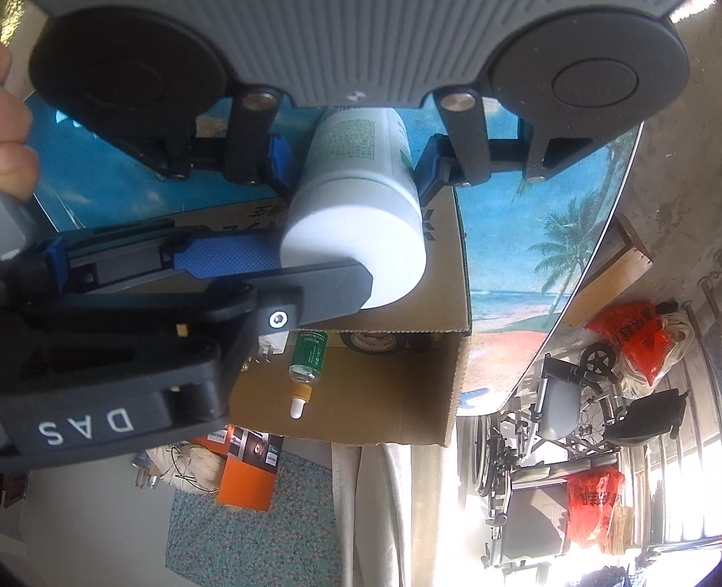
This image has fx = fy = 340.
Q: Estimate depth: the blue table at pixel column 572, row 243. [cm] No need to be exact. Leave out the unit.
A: 24
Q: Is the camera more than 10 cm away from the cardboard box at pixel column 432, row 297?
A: Yes
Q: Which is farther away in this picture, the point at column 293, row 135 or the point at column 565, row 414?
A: point at column 565, row 414
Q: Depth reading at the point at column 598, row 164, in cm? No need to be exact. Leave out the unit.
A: 18
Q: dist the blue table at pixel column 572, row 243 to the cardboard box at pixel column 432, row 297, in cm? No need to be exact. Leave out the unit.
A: 17
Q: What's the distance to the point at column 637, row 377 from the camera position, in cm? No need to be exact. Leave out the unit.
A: 99
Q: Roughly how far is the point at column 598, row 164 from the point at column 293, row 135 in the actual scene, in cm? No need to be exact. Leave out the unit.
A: 21
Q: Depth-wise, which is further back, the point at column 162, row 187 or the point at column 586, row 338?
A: point at column 586, row 338
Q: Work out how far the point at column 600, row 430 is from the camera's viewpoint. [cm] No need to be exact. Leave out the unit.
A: 116
